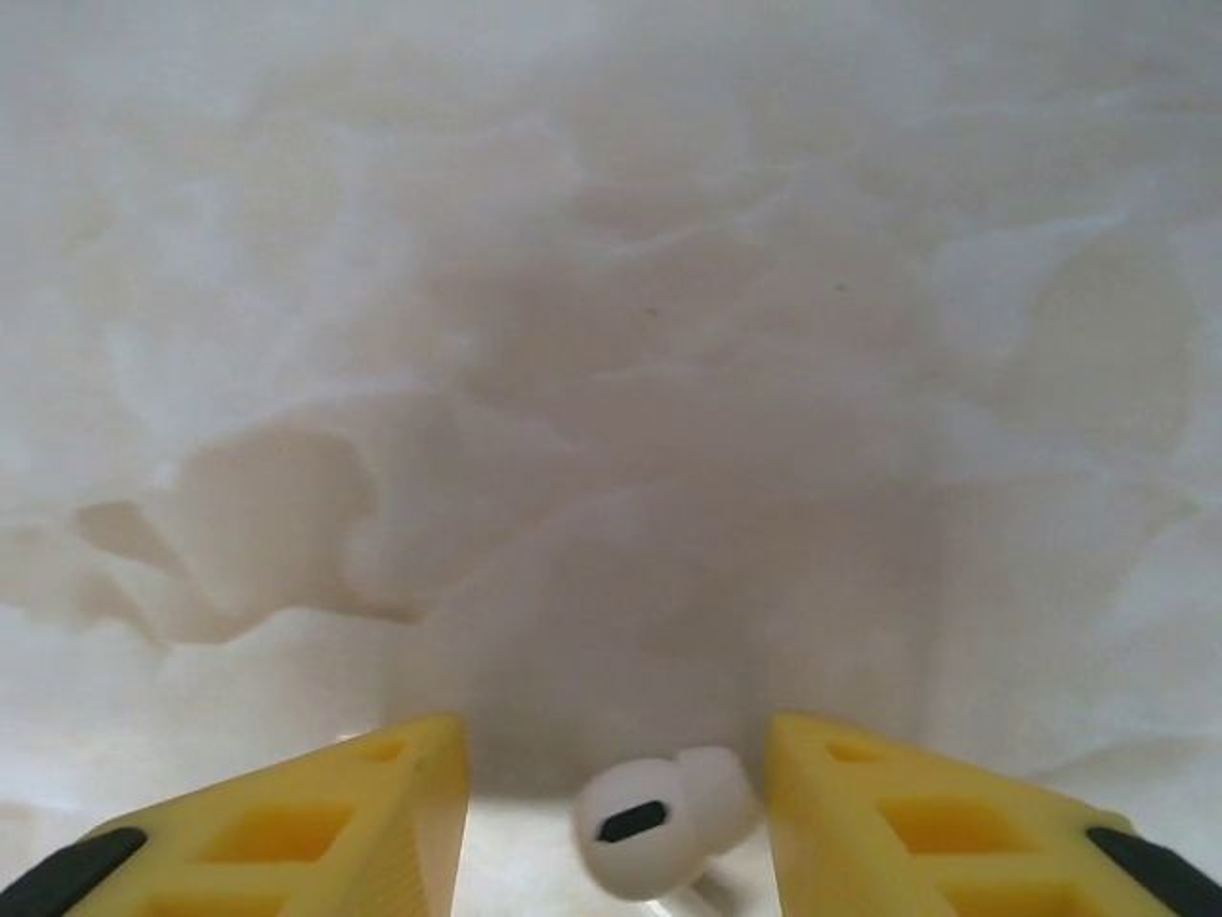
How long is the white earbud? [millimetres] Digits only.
22
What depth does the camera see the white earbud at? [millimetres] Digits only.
87
